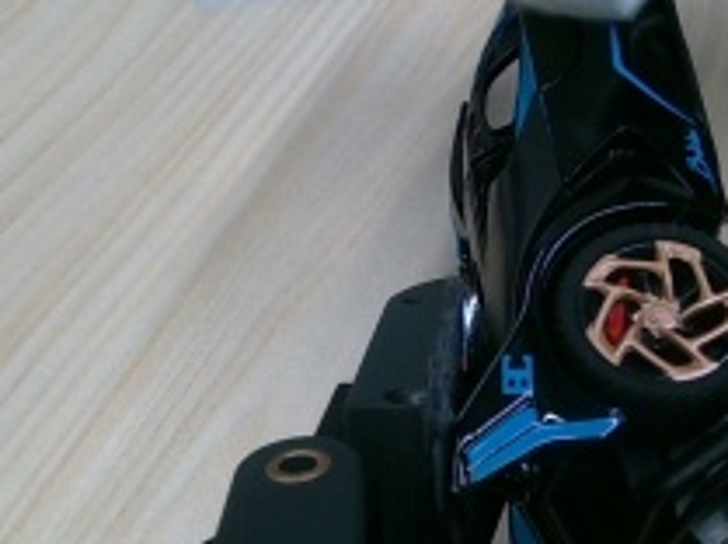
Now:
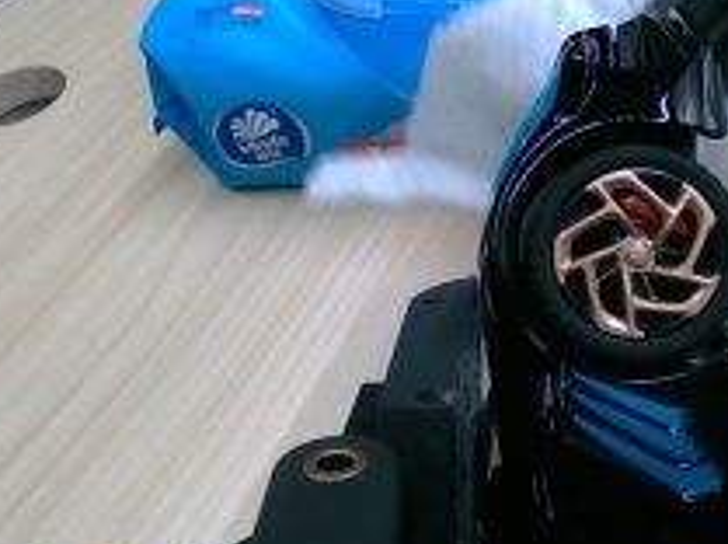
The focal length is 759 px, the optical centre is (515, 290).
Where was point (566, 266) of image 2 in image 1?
moved
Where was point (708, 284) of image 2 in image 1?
moved
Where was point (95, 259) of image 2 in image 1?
[37, 6]
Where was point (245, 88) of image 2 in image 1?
out of view
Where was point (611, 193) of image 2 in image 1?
moved
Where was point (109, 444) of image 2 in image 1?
[47, 193]
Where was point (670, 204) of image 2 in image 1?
moved
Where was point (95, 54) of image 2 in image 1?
out of view
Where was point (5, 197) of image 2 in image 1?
out of view
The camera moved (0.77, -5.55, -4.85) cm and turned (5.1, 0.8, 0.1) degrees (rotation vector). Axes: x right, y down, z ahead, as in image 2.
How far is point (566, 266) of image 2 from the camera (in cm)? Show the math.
In image 1: it moved, so can't triangulate
Depth by eye ≈ 8.2 cm
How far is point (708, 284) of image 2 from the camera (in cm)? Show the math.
In image 1: it moved, so can't triangulate
Depth by eye ≈ 8.2 cm
